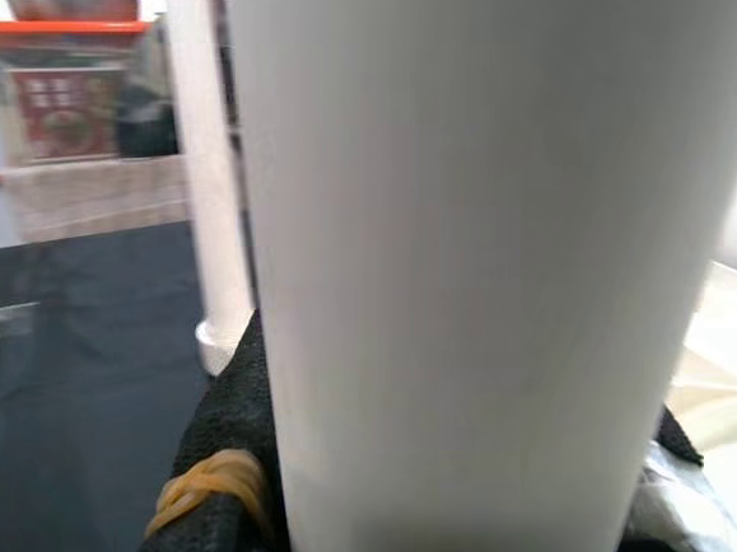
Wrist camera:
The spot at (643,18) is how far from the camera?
55 mm

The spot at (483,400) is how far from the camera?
64 mm

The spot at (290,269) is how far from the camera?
65 mm

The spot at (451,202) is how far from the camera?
58 mm

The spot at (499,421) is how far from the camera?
65 mm

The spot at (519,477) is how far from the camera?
67 mm

